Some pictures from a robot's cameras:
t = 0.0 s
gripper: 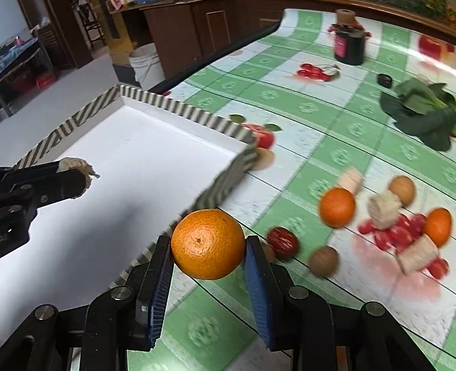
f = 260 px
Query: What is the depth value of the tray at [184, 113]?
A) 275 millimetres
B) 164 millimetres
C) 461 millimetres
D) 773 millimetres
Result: A)
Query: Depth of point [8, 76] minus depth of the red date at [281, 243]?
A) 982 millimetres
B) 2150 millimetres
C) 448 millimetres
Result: B)
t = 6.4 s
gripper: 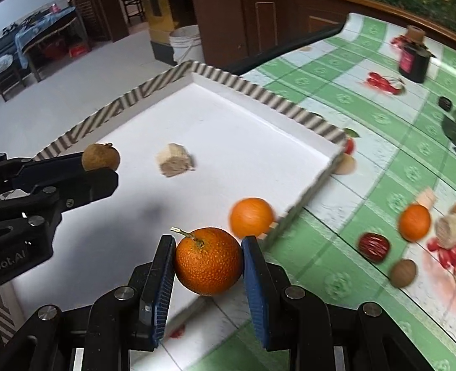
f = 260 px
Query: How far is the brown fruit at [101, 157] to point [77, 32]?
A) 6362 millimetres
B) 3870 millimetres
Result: B)
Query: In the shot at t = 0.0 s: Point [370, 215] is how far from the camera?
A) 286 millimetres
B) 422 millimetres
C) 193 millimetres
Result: C)
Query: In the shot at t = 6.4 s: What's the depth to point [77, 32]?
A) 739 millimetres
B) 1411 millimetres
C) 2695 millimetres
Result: C)
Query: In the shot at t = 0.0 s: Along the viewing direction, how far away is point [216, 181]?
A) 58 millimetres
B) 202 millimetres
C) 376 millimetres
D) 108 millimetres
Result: B)
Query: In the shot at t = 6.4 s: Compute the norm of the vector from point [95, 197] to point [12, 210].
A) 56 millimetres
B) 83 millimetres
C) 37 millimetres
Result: A)
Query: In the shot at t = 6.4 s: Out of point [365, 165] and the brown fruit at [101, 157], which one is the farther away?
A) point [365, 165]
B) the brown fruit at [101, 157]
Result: A)
